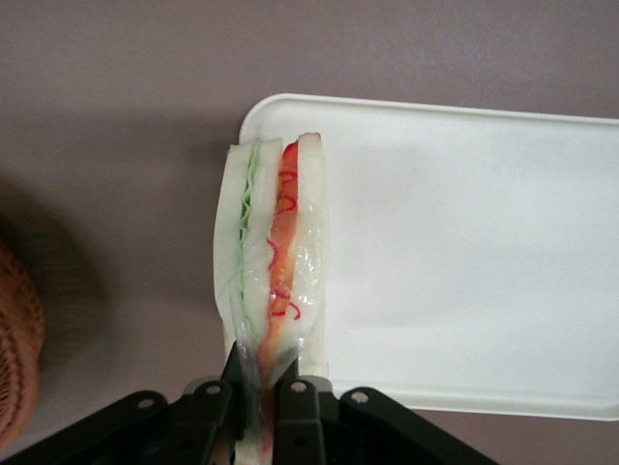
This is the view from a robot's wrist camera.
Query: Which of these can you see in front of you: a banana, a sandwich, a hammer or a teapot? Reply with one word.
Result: Sandwich
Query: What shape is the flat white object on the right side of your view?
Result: Rectangular with rounded corners
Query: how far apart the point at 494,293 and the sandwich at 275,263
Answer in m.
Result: Approximately 0.243m
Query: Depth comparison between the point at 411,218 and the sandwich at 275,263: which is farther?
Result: The point at 411,218
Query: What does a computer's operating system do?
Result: It manages the computer's hardware and lets other programs run on it.
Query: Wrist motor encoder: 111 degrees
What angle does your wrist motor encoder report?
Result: 111 degrees
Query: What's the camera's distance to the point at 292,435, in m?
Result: Approximately 0.088m
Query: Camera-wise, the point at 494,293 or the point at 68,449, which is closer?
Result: The point at 68,449
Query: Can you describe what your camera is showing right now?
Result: My black gripper is at a wrapped sandwich by the left end of a white tray, with part of a woven orange-brown object at the left edge.
